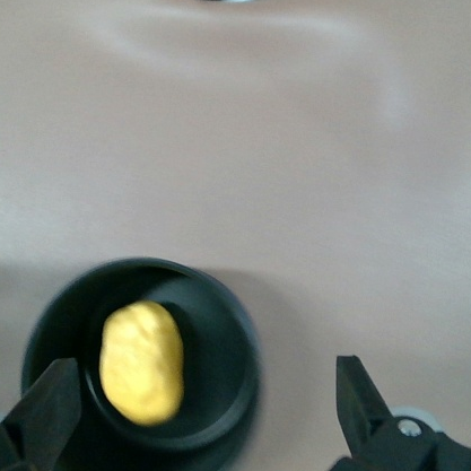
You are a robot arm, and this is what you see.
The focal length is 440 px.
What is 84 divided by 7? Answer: 12
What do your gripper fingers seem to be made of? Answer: They seem to be made of black plastic, with a metal screw visible on the right one.
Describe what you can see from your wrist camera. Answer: A round black bowl-like container sits on a smooth, pale surface, with a yellow, rounded lump inside it. Two dark gripper fingers show at the lower edges of the view. The rest of the surface is mostly empty, with soft reflections of light.
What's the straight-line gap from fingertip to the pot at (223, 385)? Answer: 22.0cm
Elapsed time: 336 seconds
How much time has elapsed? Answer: 336 seconds have elapsed.
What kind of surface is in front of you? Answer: A plain, smooth, pale beige surface
